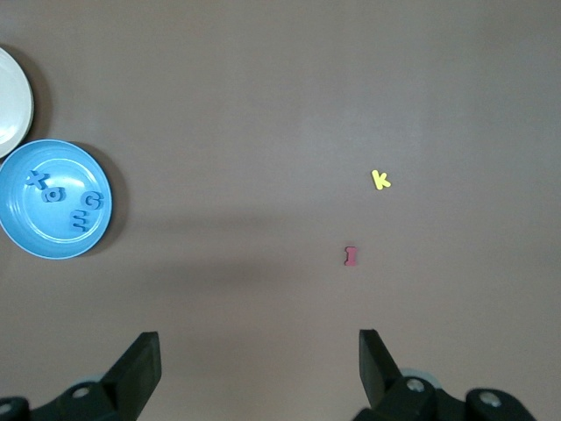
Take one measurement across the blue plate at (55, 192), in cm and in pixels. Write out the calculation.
Actual size ≈ 19.6 cm
Opposite edges: (56, 140), (56, 259)
Apparent size = 259 − 140 = 119 px
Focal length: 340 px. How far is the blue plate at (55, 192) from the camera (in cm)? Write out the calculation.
Depth = focal length × actual size ÷ apparent size = 340 × 19.6 ÷ 119 = 56.0 cm
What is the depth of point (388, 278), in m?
0.569
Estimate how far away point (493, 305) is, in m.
0.567
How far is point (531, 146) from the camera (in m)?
0.541
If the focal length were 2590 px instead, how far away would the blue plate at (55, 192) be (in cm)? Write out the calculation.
Depth = focal length × actual size ÷ apparent size = 2590 × 19.6 ÷ 119 = 426.6 cm
